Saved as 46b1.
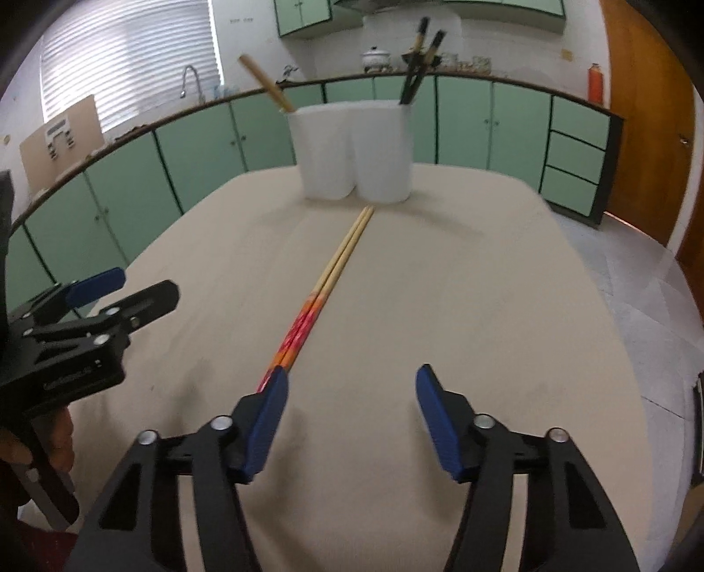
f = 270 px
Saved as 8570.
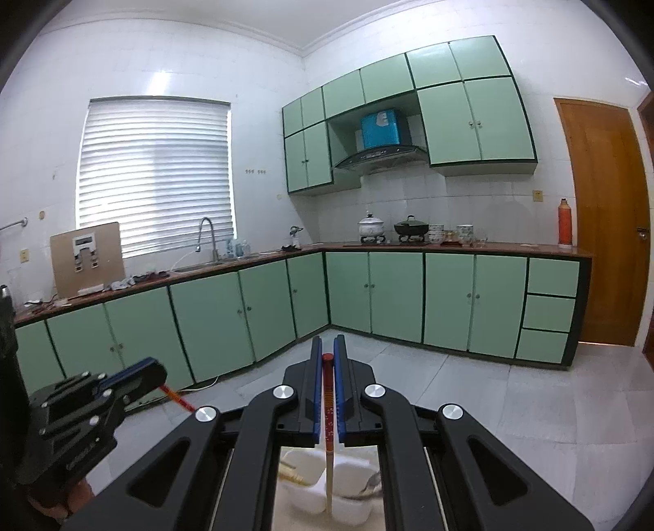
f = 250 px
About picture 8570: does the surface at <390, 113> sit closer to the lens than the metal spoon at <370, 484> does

no

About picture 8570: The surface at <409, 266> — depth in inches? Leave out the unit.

69.2

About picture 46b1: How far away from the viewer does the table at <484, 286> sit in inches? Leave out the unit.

7.6

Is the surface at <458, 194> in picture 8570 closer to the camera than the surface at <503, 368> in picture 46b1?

no

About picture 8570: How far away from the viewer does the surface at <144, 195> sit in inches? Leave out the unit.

59.9

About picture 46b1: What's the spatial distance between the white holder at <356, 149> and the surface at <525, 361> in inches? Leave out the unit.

10.7

